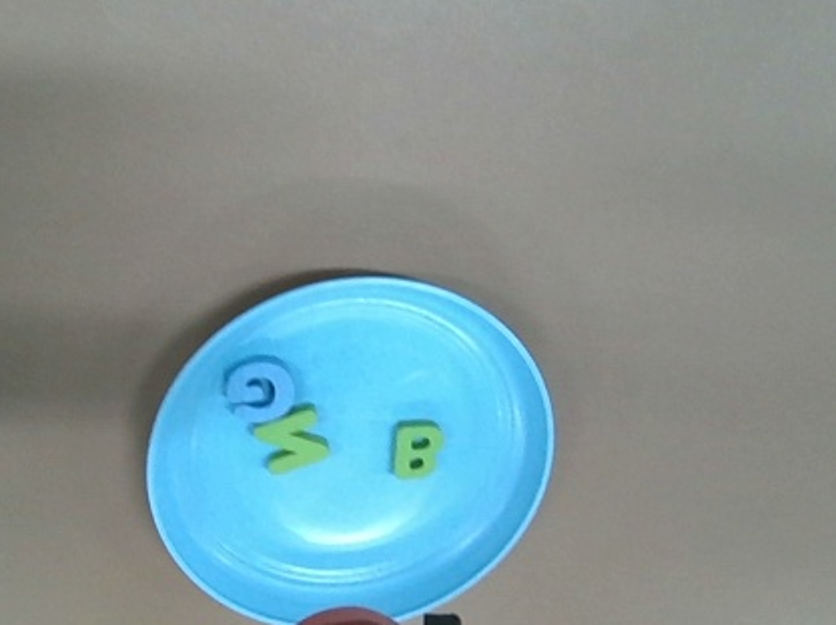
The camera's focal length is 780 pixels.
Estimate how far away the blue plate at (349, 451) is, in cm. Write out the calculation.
Actual size ≈ 19.5 cm
Edges: (149, 460), (551, 438)
Size in pixels = √((551 − 149)² + (460 − 438)²) = 403 px
Distance from the camera = focal length × actual size / size in pixels = 780 × 19.5 / 403 = 37.7 cm
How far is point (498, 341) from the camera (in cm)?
36.9
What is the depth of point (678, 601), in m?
0.49
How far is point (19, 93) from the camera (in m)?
0.30
